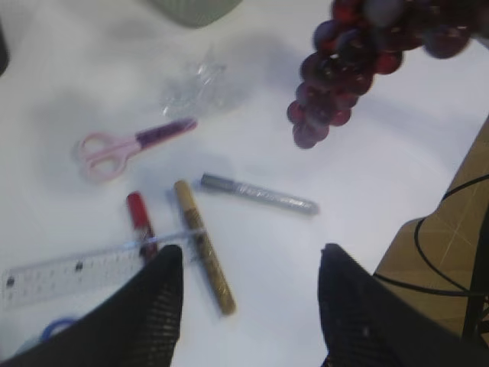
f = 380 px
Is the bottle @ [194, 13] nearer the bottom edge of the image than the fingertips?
no
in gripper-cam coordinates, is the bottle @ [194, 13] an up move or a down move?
up
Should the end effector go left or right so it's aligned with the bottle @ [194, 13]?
left
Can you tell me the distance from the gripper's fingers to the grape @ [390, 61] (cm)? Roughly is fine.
15 centimetres
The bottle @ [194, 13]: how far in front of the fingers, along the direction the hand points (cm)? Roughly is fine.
39 centimetres
